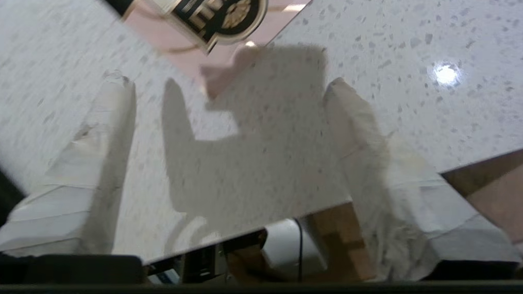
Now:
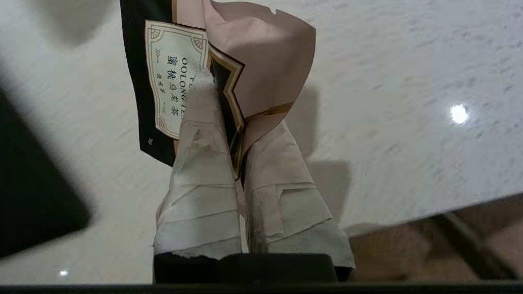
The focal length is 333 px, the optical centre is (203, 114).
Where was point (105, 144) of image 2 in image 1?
[28, 127]
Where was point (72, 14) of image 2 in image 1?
out of view
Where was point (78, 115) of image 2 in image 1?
out of view
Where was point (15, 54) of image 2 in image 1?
out of view
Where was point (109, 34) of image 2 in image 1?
[10, 0]
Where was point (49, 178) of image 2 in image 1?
out of view
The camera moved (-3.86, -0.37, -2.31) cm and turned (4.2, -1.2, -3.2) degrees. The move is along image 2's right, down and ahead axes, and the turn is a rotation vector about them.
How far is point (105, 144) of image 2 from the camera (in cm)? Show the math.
Same point in image 1: (28, 127)
Lens distortion: small
Corrected for the turn = (28, 127) rotated by (-4.2, 1.2, 3.2) degrees = (35, 142)
Shift in x = 35 − 105 = -70 px
Pixels from centre = 35 − 203 = -168 px
Depth = (focal length × move right − pixels from centre × move ahead) ÷ shift = (333 × (-3.86) − (-168) × (-2.31)) ÷ (-70) = (-1285.38 − 388.08) ÷ (-70) = -1673.46 ÷ (-70) = 23.9 cm
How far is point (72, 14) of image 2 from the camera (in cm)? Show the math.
Same point in image 1: out of view, so can't triangulate
Depth ≈ 20.8 cm
